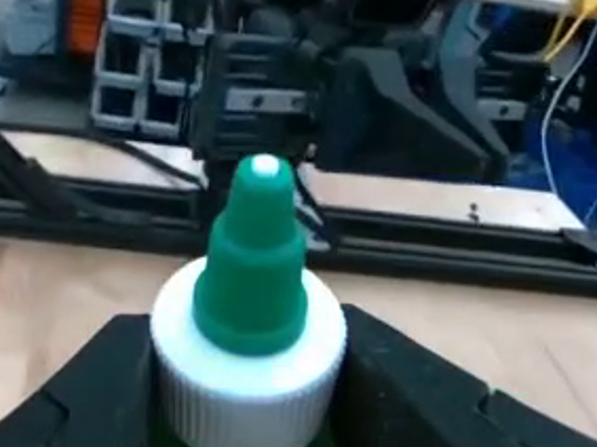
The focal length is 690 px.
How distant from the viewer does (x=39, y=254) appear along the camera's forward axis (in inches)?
19.71

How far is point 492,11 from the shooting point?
232.7 centimetres

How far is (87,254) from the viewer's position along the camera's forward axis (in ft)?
1.69

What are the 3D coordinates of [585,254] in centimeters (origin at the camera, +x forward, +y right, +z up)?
(67.0, 25.2, -2.7)

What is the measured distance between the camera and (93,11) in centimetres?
223.6

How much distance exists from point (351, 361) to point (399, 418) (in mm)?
15

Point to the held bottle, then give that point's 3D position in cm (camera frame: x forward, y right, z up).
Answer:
(247, 327), at (8.8, -0.7, -1.3)

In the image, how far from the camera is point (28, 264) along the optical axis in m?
0.49

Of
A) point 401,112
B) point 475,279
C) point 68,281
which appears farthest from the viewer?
point 475,279

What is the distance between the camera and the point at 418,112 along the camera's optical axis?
0.30 m

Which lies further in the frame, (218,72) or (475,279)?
(475,279)

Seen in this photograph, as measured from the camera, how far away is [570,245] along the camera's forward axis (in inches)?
26.53

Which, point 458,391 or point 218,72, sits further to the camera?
point 218,72

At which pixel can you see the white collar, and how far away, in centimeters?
(247, 384), 8.6 centimeters

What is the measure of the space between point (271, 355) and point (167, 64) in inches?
80.74

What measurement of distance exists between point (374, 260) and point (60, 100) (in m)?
2.12

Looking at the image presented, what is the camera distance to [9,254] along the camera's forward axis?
49.1cm

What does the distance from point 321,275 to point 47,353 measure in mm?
235

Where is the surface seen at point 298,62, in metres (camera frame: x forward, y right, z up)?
(0.319, -0.001, 0.074)
